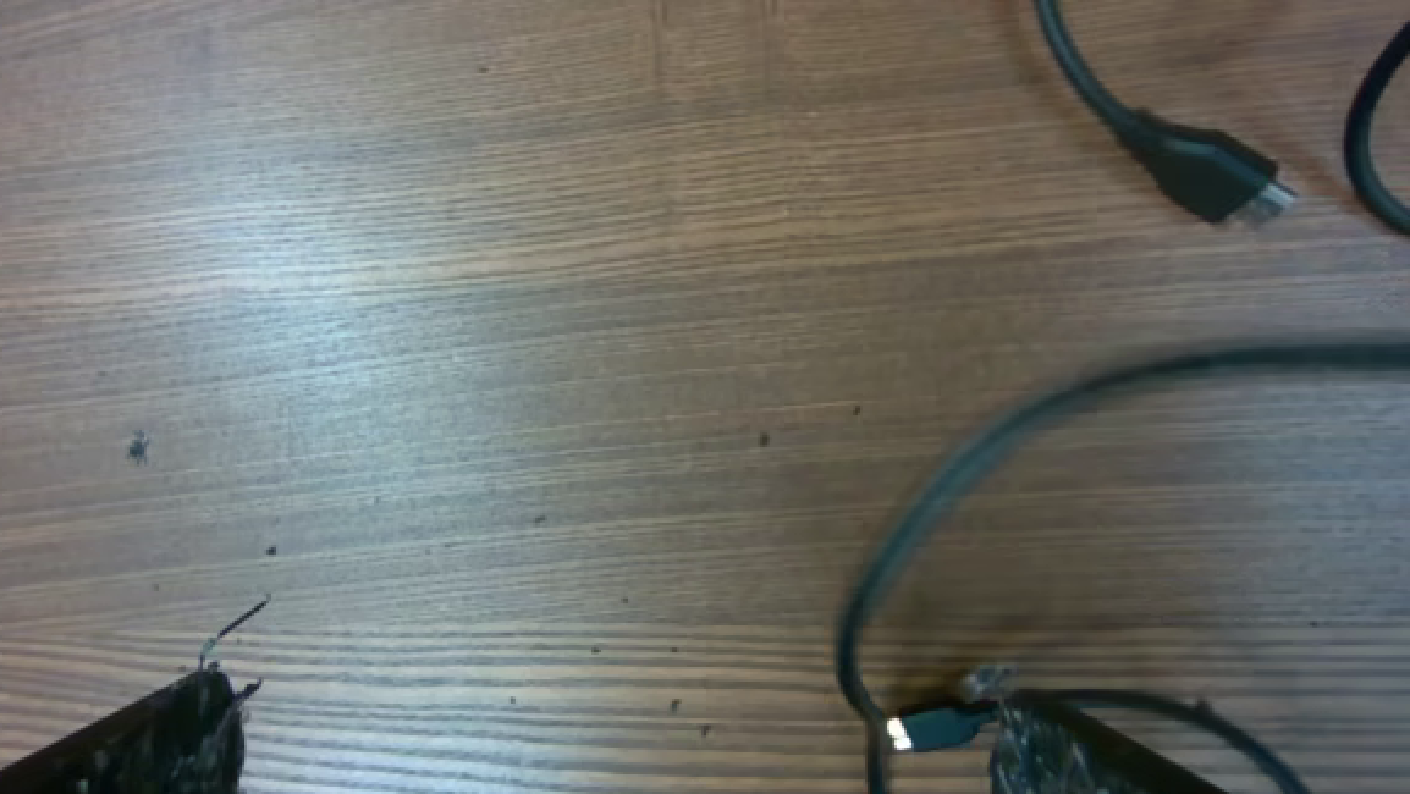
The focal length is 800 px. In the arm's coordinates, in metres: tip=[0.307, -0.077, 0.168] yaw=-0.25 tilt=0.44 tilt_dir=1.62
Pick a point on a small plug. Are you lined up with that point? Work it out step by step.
Small plug: at (1210, 172)
Where the gripper would land: (698, 522)
Gap right in the picture ≈ 0.157 m
Gap up in the picture ≈ 0.114 m
Picture right, in the arm's axes = (cos(yaw), sin(yaw)) = (cos(-0.25), sin(-0.25)) = (0.969, -0.247)
Picture up, in the arm's axes = (-sin(yaw), cos(yaw)) = (0.247, 0.969)
Move = gap right × picture right + gap up × picture up = 0.157 × (0.969, -0.247) + 0.114 × (0.247, 0.969) = (0.180, 0.072) m
Target = tip + move = (0.307, -0.077) + (0.180, 0.072) = (0.487, -0.005) m
Length of the move = √(0.180² + 0.072²) = 0.194 m
Lined up (within 0.02 m)? 0.194 ≥ 0.02, so no
